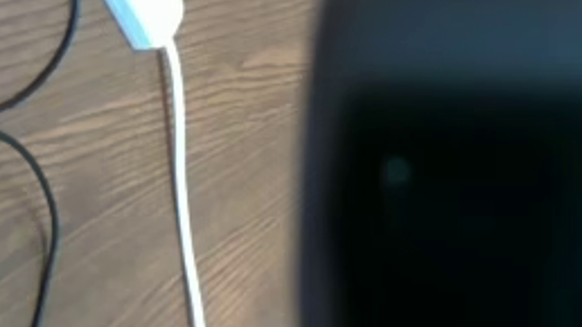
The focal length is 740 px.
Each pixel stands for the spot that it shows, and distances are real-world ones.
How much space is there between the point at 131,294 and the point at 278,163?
0.280 meters

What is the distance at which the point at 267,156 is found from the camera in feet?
2.749

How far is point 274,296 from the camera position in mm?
843

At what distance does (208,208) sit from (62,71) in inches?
8.49

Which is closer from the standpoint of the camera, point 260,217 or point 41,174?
point 41,174

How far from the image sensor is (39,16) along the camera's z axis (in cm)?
55.0

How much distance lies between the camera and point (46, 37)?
556mm

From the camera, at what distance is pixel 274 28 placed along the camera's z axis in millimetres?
855

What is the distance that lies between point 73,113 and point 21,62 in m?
0.057

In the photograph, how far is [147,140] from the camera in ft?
2.142

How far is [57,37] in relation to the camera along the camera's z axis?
565mm

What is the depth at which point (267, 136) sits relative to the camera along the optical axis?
83.9cm

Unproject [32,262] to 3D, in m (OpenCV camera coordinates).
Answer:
(-0.177, 0.070, 0.537)

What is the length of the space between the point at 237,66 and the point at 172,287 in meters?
0.243

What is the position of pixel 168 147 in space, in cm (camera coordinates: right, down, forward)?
(-10.7, -1.4, 67.9)
